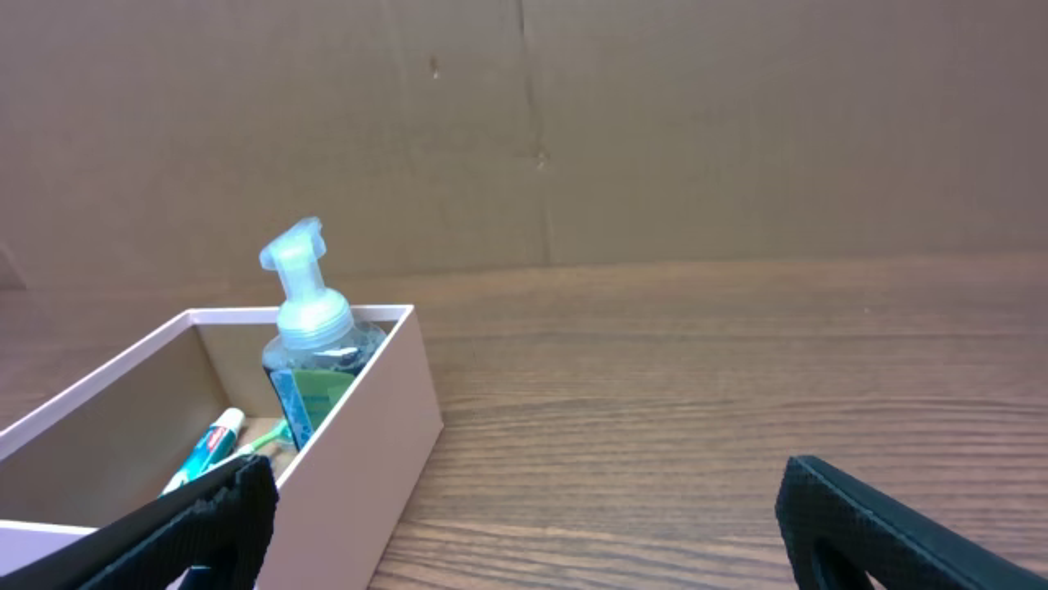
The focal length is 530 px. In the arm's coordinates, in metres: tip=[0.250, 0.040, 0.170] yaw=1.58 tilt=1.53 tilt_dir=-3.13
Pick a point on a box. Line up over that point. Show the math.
Box: at (380, 428)
Going straight down, the gripper lands: below the image
Error right in the image ≈ -0.095 m
Error up in the image ≈ 0.170 m
Image right, in the arm's axes = (cos(yaw), sin(yaw)) = (cos(1.58), sin(1.58)) = (-0.009, 1.000)
Image up, in the arm's axes = (-sin(yaw), cos(yaw)) = (-1.000, -0.009)
Move = error right × image right + error up × image up = -0.095 × (-0.009, 1.000) + 0.170 × (-1.000, -0.009) = (-0.169, -0.097) m
New position = tip + move = (0.250, 0.040) + (-0.169, -0.097) = (0.081, -0.057) m
Distance to move = √((-0.169)² + (-0.097)²) = 0.195 m
Lined up already (within 0.02 m)? 0.195 ≥ 0.02, so no
